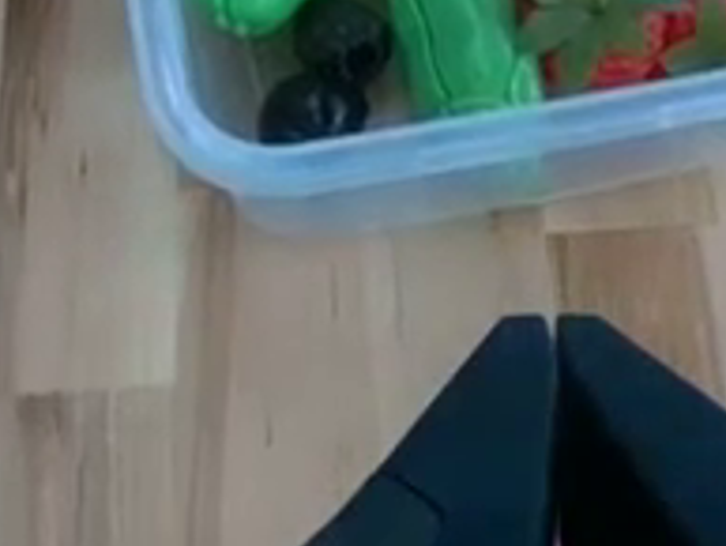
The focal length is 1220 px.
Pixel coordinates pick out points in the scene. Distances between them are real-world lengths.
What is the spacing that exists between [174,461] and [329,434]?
0.03 m

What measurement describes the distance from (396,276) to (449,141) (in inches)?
2.27

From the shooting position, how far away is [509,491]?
0.07 meters

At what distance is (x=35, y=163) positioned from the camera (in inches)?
11.93

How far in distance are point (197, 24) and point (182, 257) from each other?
0.06m

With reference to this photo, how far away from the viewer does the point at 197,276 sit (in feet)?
0.96

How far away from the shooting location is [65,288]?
0.29m

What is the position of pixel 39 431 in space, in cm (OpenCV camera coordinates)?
(-7.0, 3.4, 27.6)

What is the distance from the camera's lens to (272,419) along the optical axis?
0.914ft

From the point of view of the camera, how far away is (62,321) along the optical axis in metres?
0.29

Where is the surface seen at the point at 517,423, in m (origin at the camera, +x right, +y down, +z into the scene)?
(0.010, 0.010, 0.082)

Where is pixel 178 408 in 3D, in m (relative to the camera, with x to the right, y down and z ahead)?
(-0.041, 0.030, 0.279)

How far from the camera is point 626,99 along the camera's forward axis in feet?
0.81

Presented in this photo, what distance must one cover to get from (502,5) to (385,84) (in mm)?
37

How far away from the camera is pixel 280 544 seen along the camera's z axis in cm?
26.8

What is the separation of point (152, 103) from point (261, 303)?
2.80 inches

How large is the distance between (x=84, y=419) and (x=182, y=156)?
76 mm

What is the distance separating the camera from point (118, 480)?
27.3 cm
